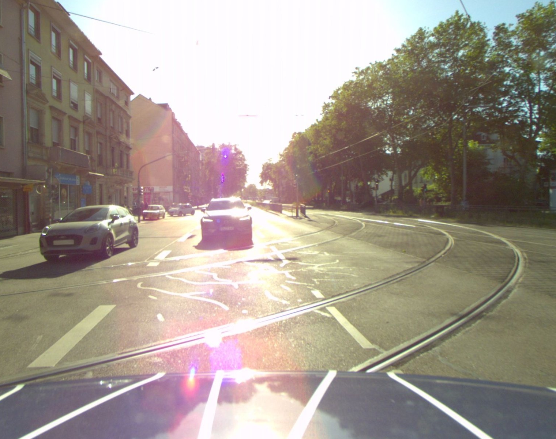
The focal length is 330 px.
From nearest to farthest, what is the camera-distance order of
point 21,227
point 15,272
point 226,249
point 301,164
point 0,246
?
point 15,272
point 226,249
point 0,246
point 21,227
point 301,164

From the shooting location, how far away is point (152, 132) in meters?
60.4

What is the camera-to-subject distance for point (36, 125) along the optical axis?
1734 centimetres

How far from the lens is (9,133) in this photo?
14.8 metres

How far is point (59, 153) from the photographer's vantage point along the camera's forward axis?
60.6 feet

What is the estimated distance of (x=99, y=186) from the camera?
2612cm

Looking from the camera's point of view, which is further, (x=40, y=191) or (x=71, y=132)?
(x=71, y=132)

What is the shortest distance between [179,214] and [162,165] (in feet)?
84.0

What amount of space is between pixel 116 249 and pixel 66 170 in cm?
1548

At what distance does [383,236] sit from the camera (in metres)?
13.7

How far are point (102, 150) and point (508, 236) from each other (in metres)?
28.1

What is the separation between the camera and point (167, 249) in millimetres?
11082

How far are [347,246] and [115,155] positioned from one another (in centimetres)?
2672

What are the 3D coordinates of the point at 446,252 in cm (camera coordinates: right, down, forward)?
(444, 86, 1013)

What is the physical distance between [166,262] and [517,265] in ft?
26.8

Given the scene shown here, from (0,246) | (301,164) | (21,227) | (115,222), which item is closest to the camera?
(115,222)

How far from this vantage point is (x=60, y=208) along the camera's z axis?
2028 centimetres

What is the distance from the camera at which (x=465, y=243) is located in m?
11.8

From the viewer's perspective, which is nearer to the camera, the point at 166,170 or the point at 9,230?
the point at 9,230

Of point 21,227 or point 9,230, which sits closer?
point 9,230

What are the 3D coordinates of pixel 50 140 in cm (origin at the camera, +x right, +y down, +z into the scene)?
(-1436, -496, 1853)

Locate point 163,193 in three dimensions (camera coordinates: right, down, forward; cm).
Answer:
(-2251, -506, 6114)

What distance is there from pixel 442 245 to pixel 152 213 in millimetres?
25905
